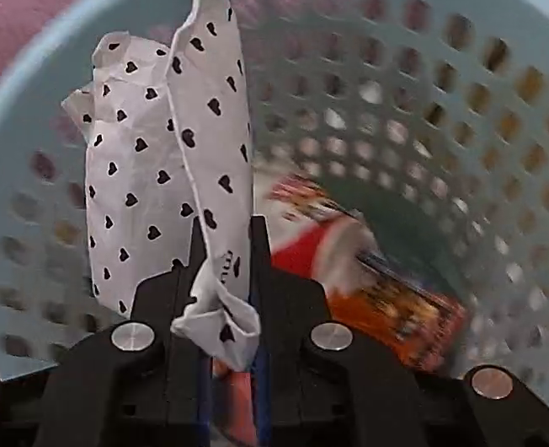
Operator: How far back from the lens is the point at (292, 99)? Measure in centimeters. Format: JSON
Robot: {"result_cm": 28.4}
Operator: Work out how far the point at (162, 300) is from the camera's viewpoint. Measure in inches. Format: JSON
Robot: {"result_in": 3.7}
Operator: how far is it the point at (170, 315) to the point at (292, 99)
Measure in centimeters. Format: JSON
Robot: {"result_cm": 21.3}
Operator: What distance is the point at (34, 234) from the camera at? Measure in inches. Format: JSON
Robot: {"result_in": 8.2}
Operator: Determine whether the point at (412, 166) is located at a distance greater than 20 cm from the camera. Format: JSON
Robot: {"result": true}
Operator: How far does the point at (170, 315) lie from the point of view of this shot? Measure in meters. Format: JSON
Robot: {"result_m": 0.092}
